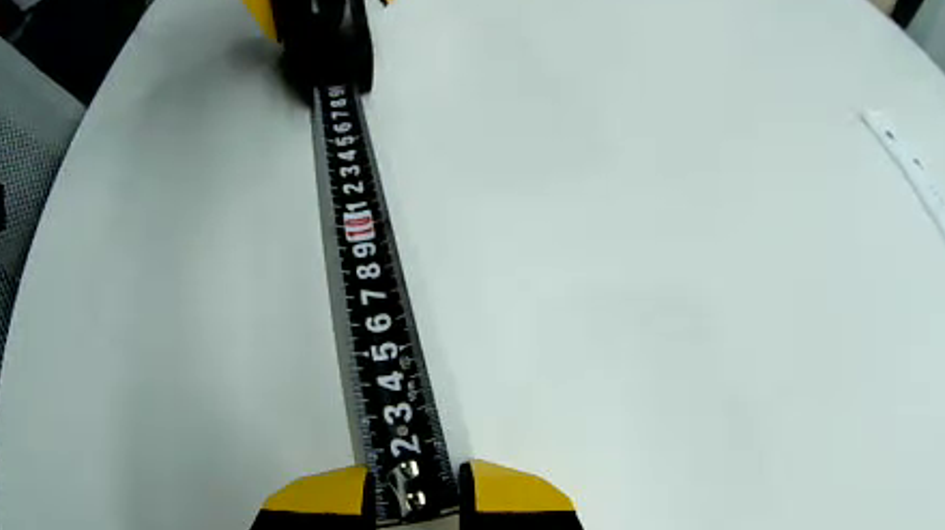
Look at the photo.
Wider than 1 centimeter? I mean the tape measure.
Yes

